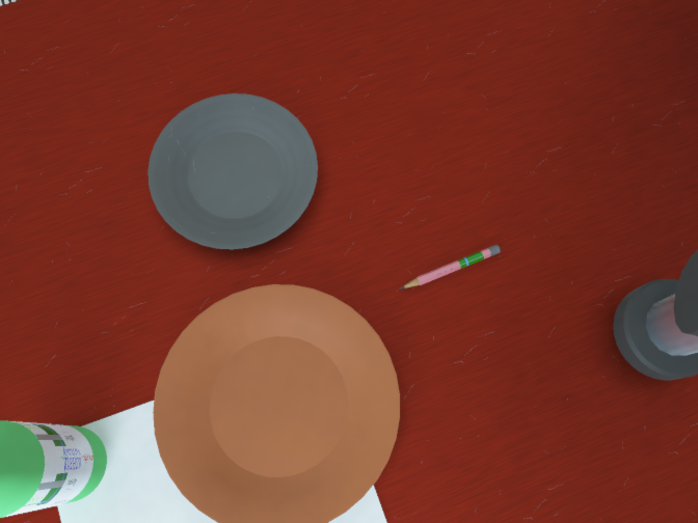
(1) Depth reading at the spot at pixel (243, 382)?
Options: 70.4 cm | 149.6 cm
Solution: 70.4 cm
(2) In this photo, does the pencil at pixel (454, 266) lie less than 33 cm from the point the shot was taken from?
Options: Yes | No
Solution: No
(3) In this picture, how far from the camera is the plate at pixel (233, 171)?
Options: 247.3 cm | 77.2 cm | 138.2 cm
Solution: 77.2 cm
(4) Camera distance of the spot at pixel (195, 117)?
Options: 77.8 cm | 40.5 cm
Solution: 77.8 cm
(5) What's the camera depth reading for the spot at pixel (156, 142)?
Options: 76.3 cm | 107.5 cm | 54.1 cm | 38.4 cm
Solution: 76.3 cm
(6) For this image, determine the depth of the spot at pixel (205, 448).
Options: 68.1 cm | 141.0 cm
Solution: 68.1 cm
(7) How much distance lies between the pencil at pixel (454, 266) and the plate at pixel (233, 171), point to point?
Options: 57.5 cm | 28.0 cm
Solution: 28.0 cm
